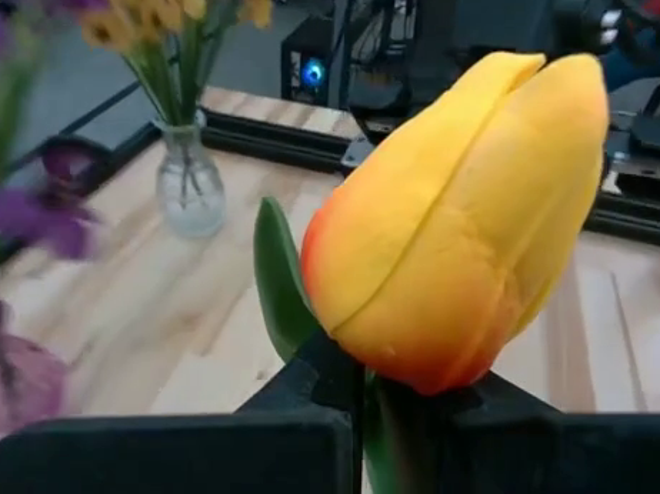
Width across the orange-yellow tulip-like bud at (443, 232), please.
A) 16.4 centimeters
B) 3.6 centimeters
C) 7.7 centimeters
B) 3.6 centimeters
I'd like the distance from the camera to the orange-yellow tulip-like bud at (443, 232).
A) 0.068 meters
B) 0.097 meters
A) 0.068 meters
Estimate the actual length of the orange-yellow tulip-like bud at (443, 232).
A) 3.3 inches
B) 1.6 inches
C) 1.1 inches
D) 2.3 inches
D) 2.3 inches
